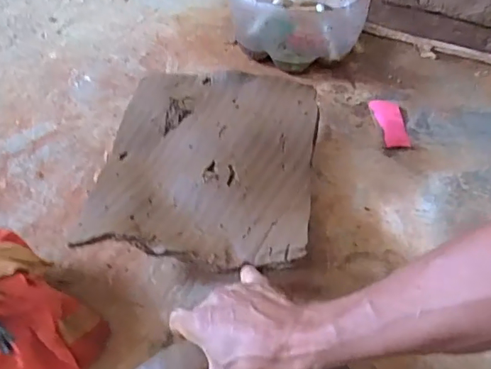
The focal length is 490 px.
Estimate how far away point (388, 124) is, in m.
0.764
